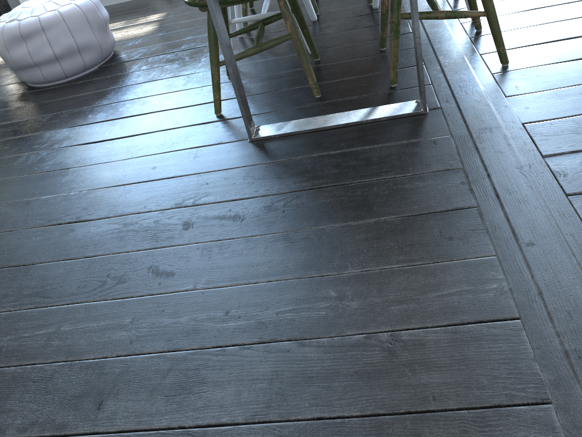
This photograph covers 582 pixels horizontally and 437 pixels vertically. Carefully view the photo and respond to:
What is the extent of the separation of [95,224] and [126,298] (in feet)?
1.27

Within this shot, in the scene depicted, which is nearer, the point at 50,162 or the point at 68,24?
the point at 50,162

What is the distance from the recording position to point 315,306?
119 cm

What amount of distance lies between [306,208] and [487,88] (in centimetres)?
80

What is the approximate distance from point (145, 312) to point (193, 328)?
0.49ft

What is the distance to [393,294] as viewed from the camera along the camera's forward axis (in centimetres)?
117

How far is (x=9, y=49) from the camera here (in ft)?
8.54

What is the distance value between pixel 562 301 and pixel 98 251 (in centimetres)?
119

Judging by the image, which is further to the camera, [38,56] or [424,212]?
[38,56]

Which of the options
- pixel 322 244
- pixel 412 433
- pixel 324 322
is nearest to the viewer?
pixel 412 433

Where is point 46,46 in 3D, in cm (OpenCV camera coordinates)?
(-125, -88, 258)

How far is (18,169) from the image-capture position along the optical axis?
6.71 ft

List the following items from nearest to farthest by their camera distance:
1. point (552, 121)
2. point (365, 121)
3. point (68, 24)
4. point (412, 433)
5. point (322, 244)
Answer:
point (412, 433)
point (322, 244)
point (552, 121)
point (365, 121)
point (68, 24)

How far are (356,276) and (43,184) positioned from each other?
4.19ft

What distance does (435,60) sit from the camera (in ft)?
6.49

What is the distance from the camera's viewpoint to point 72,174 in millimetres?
1921

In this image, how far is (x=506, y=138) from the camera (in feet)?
4.90

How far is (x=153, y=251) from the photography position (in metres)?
1.47

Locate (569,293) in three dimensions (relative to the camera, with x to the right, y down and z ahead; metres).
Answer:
(0.55, 0.15, 1.06)

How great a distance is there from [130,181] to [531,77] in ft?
4.62

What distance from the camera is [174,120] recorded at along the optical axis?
208 cm

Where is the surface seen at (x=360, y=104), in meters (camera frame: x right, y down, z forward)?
(0.25, -0.41, 1.84)

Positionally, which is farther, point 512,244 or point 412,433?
point 512,244
